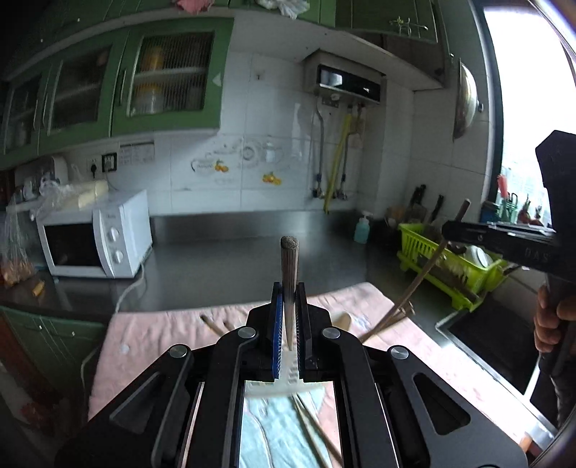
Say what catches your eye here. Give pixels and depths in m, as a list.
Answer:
- dark brown chopstick [289,266]: 0.110 m

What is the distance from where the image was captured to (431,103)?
851mm

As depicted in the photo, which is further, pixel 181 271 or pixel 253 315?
pixel 181 271

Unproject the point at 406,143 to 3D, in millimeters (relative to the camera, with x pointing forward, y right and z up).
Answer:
(1030, 642, 491)

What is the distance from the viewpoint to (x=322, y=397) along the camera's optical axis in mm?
319

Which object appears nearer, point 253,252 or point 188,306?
point 188,306

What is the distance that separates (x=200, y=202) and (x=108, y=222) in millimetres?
476

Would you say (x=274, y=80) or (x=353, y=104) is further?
(x=353, y=104)

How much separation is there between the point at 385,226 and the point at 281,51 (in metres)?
0.980

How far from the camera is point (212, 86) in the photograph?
0.528 metres

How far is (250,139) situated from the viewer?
0.924m

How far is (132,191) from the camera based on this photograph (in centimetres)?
71.9

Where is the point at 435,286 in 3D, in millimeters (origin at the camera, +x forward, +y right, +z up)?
(714, 568, -210)

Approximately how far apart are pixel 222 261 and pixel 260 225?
0.320 m

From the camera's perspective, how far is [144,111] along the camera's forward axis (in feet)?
1.829

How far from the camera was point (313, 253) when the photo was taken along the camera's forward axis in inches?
36.79

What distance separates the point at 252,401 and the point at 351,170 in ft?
3.670

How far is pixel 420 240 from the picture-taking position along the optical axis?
735mm
